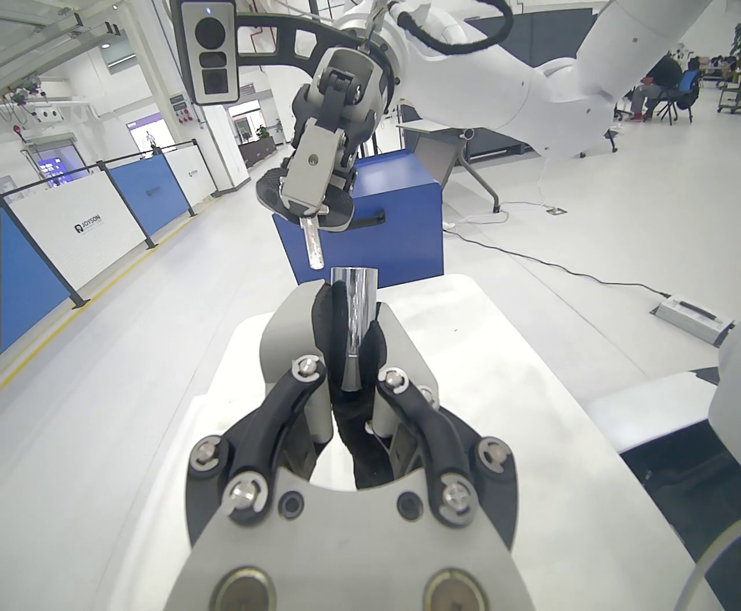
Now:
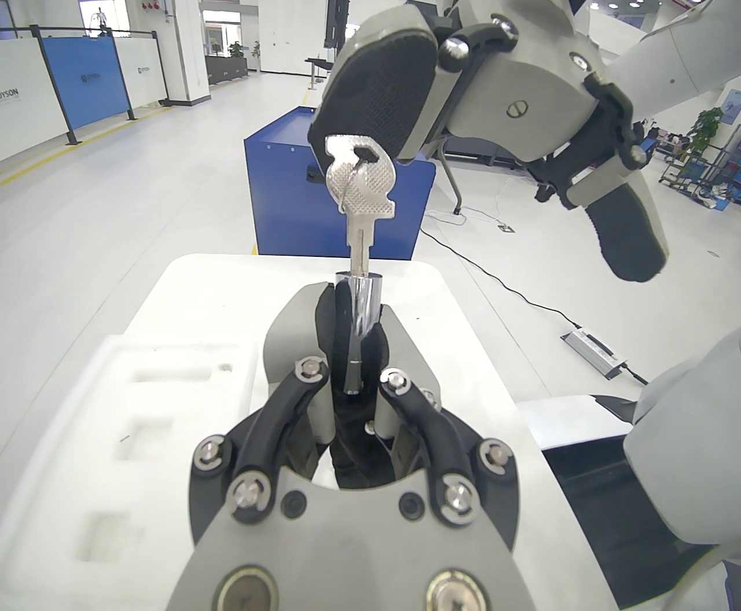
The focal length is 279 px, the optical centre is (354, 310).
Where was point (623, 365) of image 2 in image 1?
[730, 327]
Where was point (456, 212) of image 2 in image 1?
[496, 210]
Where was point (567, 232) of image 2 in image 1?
[627, 194]
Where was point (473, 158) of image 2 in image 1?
[501, 152]
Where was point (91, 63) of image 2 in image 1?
[151, 179]
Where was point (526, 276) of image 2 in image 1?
[592, 255]
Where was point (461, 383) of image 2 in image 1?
[509, 386]
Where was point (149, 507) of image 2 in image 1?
hidden
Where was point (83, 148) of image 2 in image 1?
[160, 249]
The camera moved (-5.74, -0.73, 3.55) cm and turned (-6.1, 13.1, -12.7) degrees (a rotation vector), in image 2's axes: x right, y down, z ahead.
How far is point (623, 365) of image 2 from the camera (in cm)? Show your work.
Same point in image 1: (730, 327)
Lens distortion: too large to triangulate
Estimated depth ≈ 127.6 cm
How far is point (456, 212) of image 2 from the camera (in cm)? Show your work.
Same point in image 1: (496, 210)
Lens distortion: small
With the camera's turn undone = (496, 210) rotated by (6.1, -13.1, 12.7) degrees = (447, 212)
Shift in x = 447 − 456 = -9 px, too small to triangulate
Estimated depth ≈ 249.6 cm
